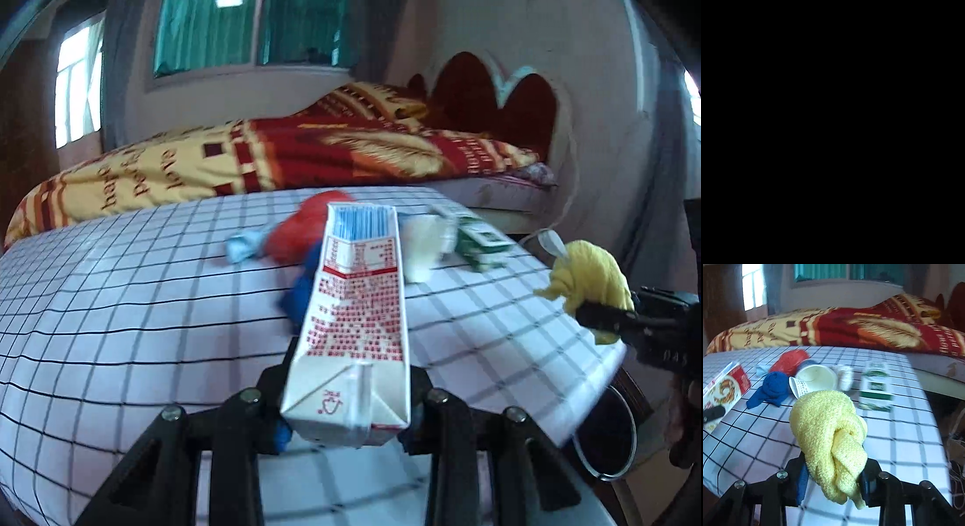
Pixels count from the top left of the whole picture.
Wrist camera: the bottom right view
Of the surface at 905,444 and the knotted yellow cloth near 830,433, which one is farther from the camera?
The surface at 905,444.
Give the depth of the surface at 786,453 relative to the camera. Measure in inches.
Approx. 7.0 inches.
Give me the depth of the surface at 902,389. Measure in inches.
Approx. 11.6 inches.
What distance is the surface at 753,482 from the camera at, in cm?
Approx. 14.0 centimeters.
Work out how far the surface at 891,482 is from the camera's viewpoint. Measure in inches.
Approx. 2.5 inches.
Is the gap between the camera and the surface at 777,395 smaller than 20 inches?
Yes.
